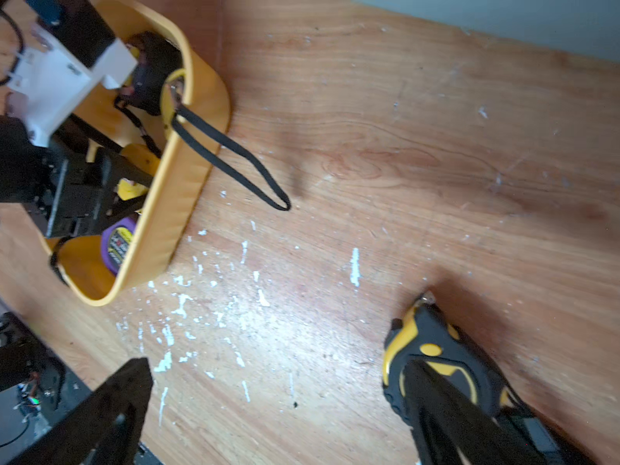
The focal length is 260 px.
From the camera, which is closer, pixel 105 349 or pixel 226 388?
pixel 226 388

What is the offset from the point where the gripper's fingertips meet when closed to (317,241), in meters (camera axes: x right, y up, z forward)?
(0.015, 0.042, 0.122)

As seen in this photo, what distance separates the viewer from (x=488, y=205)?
180 mm

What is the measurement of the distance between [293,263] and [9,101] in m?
0.237

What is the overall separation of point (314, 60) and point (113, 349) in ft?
1.294

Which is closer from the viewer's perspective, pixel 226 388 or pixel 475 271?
pixel 475 271

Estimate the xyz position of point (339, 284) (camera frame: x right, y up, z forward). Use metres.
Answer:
(0.022, -0.038, 0.214)

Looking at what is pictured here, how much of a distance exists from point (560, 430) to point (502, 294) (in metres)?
0.079

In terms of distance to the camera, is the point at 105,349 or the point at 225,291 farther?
the point at 105,349

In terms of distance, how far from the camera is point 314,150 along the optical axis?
8.42 inches

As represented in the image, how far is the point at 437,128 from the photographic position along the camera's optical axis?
0.186 metres

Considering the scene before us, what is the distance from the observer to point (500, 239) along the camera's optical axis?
17.9 cm

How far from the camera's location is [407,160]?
19.3cm

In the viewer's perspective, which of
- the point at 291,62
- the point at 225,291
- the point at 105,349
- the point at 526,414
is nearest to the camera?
the point at 526,414

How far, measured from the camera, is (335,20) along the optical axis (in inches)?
7.96

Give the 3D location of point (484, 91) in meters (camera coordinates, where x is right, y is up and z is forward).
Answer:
(0.109, 0.083, 0.176)

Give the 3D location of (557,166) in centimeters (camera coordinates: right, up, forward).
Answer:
(14.2, 3.6, 16.8)

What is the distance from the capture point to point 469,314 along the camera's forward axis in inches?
7.35

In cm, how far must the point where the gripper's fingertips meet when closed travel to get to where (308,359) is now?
14.2

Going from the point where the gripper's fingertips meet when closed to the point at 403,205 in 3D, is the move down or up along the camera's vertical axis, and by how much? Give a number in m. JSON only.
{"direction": "up", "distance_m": 0.067}

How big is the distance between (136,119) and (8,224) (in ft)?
1.282

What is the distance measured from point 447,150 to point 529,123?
4.3 cm

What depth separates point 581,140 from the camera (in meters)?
0.164

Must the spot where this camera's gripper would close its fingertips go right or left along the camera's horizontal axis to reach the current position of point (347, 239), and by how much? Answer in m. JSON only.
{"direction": "right", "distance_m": 0.039}

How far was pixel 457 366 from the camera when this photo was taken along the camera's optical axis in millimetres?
159

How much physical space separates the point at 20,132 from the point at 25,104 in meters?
0.020

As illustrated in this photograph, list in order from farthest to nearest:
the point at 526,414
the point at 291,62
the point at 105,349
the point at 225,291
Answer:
the point at 105,349 > the point at 225,291 > the point at 291,62 > the point at 526,414
